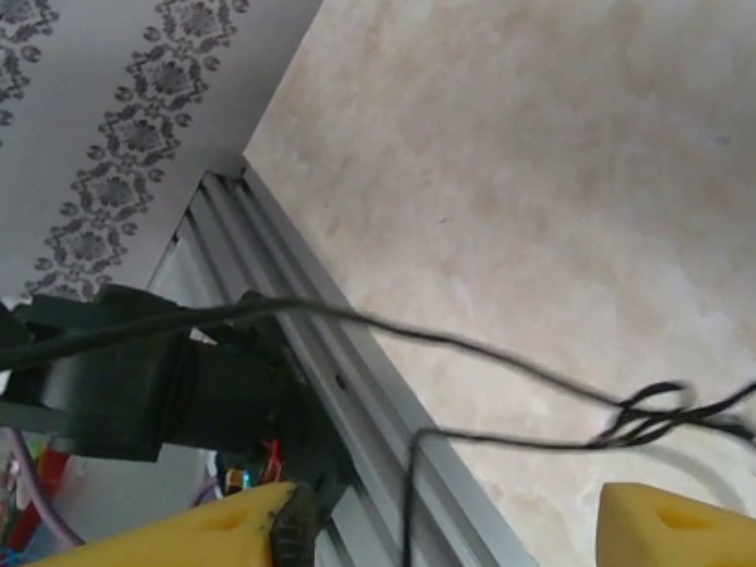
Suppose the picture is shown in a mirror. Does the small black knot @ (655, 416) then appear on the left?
yes
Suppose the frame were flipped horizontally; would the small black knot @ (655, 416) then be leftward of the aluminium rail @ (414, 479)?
yes
